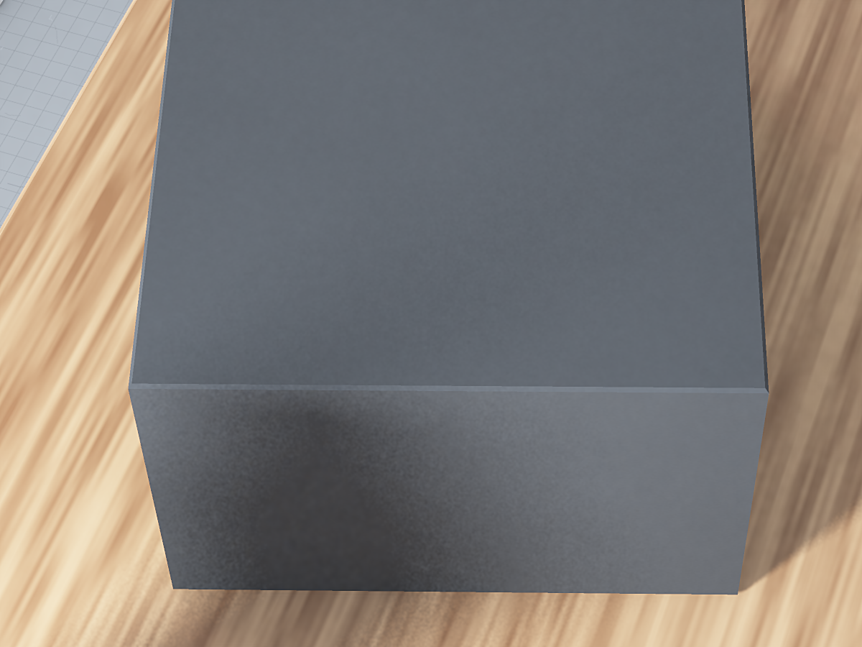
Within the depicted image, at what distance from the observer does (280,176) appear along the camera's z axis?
1.830ft

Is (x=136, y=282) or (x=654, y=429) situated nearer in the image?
(x=654, y=429)

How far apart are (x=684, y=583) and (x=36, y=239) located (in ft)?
0.646

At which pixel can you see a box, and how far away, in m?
(453, 297), 0.538 m

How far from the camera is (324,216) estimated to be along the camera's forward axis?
551 millimetres

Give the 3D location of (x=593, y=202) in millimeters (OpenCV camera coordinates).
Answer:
(36, -27, 551)

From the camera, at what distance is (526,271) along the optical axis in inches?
21.30

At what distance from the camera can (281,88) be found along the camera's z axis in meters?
0.572

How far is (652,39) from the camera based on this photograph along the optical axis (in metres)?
0.578

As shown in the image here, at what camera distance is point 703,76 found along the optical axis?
1.874ft

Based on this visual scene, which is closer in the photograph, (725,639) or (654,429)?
(654,429)

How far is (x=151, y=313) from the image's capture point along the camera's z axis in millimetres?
537

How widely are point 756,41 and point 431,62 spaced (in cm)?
14.9

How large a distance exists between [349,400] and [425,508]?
0.154ft

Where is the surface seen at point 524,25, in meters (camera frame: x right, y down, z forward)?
(0.022, -0.069, 0.582)

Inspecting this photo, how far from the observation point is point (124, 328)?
643 mm

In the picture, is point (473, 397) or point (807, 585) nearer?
point (473, 397)

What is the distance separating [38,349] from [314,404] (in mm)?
134
